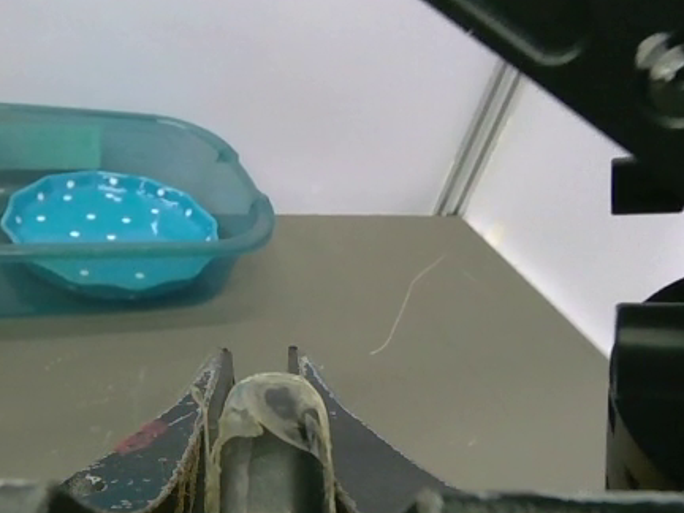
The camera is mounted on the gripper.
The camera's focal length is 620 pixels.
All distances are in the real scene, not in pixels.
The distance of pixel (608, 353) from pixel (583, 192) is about 18.7 cm.
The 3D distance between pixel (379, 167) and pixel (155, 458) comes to 75.5 cm.
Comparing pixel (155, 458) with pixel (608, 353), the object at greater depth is pixel (608, 353).
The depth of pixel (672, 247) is 66.1 cm.
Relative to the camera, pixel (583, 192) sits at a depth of 74.7 cm.
